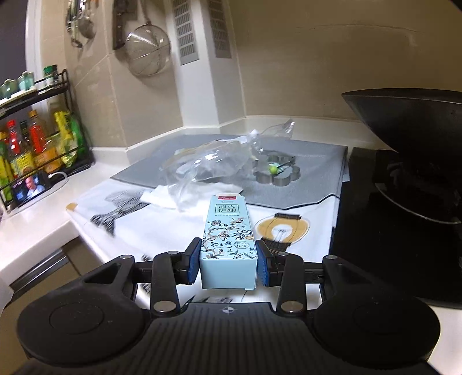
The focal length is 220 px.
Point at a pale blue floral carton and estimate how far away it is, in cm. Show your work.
Position in the image: (227, 236)
Opposite edges: (201, 240), (255, 242)
Apparent span = √((255 − 201)² + (242 − 240)²) = 54 px
Physical span ≈ 3.4 cm
Depth = focal length × physical span ÷ apparent span = 220 × 3.4 ÷ 54 = 13.9 cm
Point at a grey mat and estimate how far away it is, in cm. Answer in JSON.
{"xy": [314, 185], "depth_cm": 31.5}
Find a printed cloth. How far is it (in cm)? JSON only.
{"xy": [150, 225], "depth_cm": 26.9}
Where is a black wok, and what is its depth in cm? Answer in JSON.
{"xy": [410, 127], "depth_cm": 15.1}
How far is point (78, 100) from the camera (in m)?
0.63
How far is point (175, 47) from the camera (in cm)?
55.7
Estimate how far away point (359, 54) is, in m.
0.41
